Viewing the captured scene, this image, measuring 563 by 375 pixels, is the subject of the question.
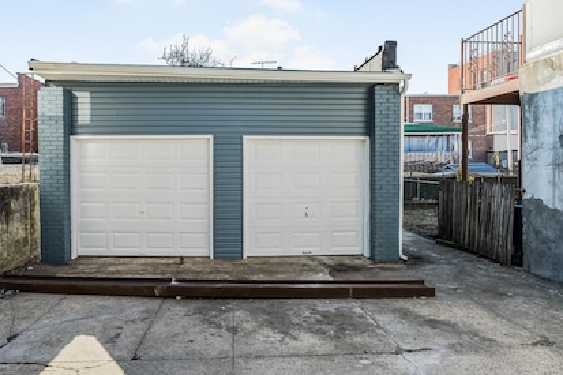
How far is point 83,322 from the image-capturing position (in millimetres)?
4253

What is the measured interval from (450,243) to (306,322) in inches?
210

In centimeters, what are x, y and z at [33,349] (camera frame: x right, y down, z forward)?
(-236, 153, 359)

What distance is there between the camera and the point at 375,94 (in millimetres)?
7021

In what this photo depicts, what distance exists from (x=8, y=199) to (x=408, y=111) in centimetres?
2700

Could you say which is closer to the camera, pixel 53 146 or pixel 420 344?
pixel 420 344

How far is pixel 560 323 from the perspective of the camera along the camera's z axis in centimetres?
482

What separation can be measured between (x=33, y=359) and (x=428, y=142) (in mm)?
24615

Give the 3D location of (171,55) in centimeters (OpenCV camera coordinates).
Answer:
(-647, -772, 2204)

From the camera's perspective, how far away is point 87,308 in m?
4.65

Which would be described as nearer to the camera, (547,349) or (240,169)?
(547,349)

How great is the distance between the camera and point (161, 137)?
22.2 feet

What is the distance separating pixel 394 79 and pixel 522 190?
2.78 meters

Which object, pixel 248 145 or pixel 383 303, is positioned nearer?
pixel 383 303

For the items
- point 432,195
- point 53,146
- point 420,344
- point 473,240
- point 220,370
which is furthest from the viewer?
point 432,195

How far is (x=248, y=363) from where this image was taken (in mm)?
3535

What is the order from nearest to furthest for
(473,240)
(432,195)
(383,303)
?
(383,303), (473,240), (432,195)

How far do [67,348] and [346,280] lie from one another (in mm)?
3676

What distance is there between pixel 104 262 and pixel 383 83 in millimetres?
5692

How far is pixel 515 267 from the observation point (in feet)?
23.5

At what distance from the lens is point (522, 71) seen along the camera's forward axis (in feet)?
23.2

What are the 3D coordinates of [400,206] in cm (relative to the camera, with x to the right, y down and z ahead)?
(205, 31, 730)

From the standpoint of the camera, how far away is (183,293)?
5147 mm
